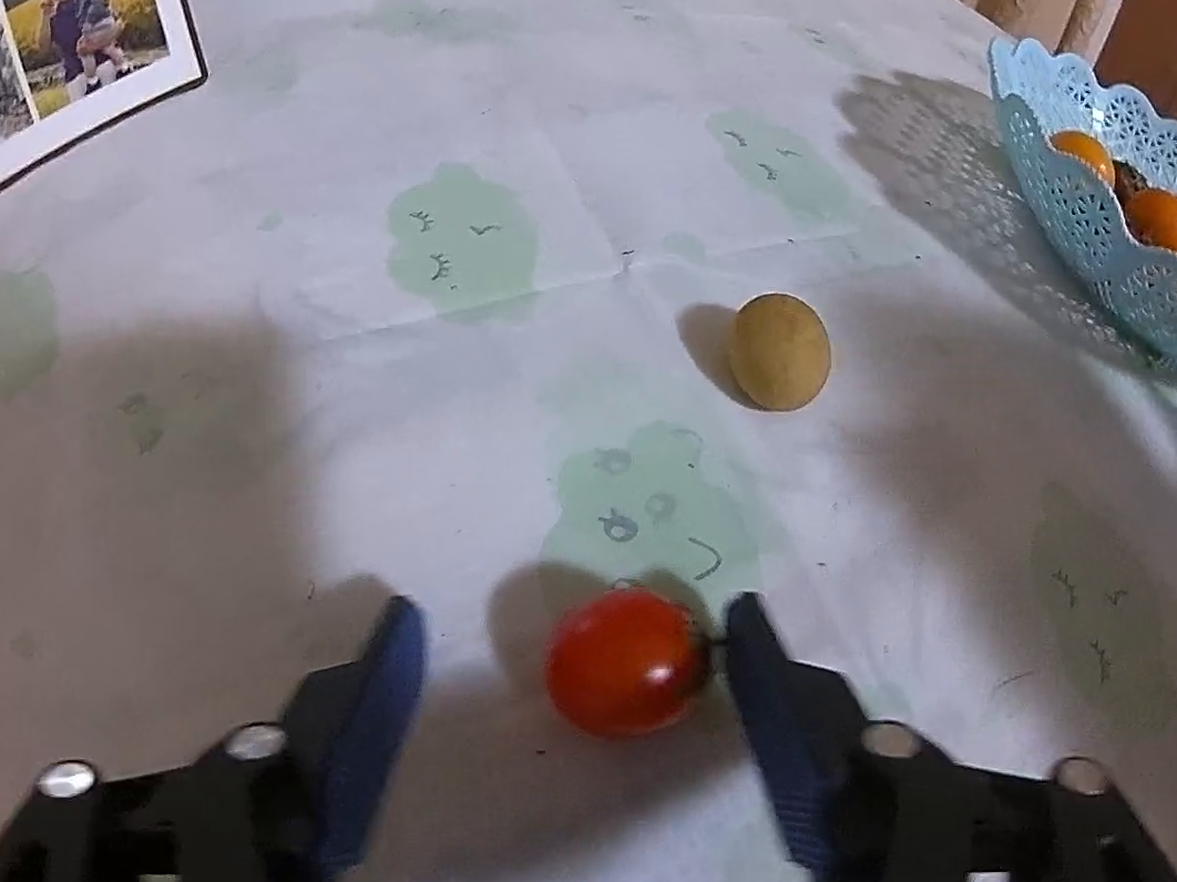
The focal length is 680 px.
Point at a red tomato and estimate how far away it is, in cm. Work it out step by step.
Position in the image: (626, 665)
Endpoints: (553, 701), (694, 630)
Size in pixels = sqrt((694 - 553)^2 + (701 - 630)^2) = 158 px
Physical size ≈ 2.6 cm
Depth = focal length * physical size / size in pixels = 680 * 2.6 / 158 = 11.2 cm
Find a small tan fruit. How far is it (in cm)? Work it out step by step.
Position in the image: (780, 356)
Endpoints: (780, 294), (780, 410)
Size in pixels = 410 - 294 = 116 px
Physical size ≈ 2.8 cm
Depth = focal length * physical size / size in pixels = 680 * 2.8 / 116 = 16.4 cm
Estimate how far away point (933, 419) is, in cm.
16.5
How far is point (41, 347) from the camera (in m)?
0.16
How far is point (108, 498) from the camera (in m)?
0.13
